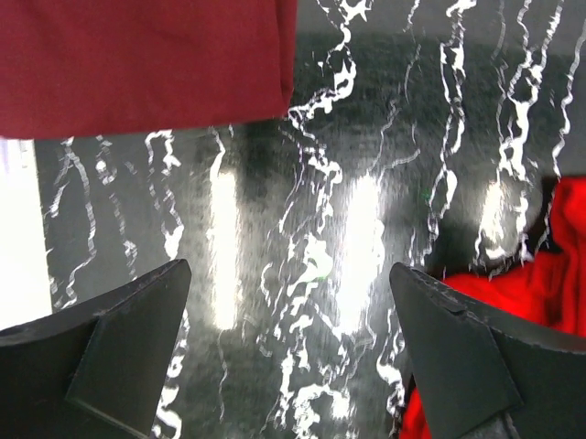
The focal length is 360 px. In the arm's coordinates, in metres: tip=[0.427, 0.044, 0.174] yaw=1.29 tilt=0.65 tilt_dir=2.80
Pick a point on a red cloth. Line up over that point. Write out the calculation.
Red cloth: at (544, 292)
Spot straight below the gripper: (282, 206)
Error right in the image ≈ 0.222 m
Error up in the image ≈ -0.067 m
Image right, in the arm's axes = (cos(yaw), sin(yaw)) = (cos(1.29), sin(1.29)) = (0.277, 0.961)
Image up, in the arm's axes = (-sin(yaw), cos(yaw)) = (-0.961, 0.277)
Move = error right × image right + error up × image up = 0.222 × (0.277, 0.961) + (-0.067) × (-0.961, 0.277) = (0.126, 0.195) m
Target = tip + move = (0.427, 0.044) + (0.126, 0.195) = (0.553, 0.239) m
Distance to move = √(0.126² + 0.195²) = 0.232 m
Lined up before the move (within 0.02 m)? 0.232 ≥ 0.02, so no
